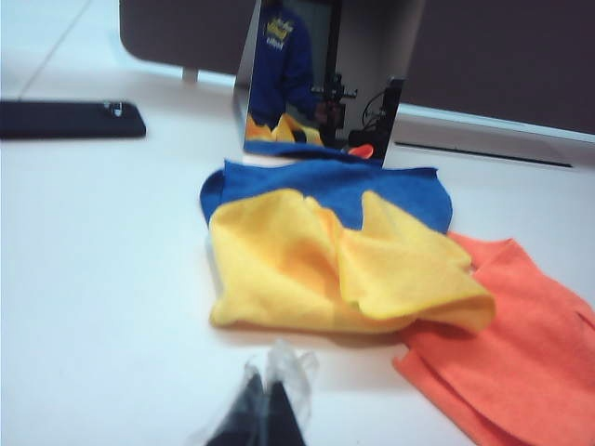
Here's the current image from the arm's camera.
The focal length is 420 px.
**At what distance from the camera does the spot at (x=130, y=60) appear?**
0.673 m

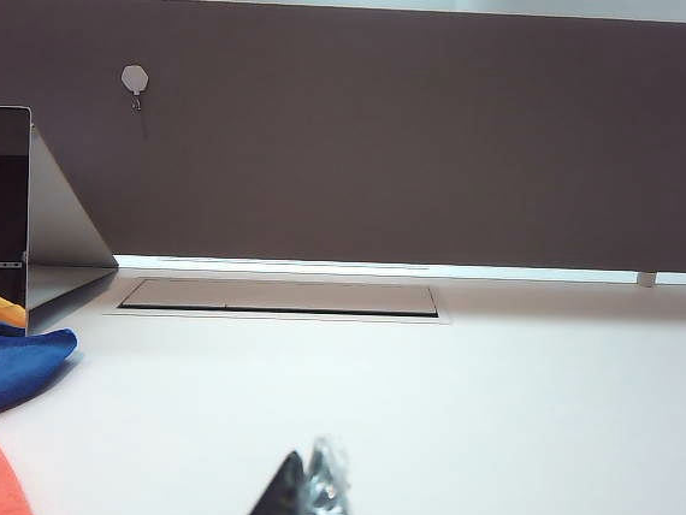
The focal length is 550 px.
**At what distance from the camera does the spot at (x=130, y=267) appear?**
0.763 m

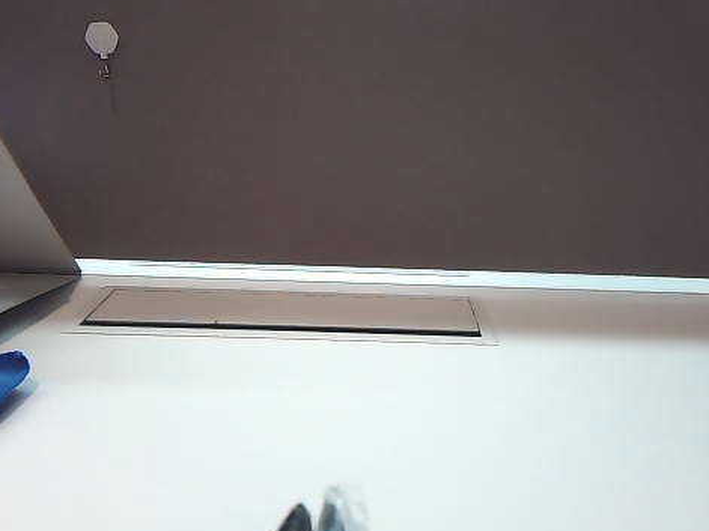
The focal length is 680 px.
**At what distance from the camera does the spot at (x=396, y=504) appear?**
0.407 m

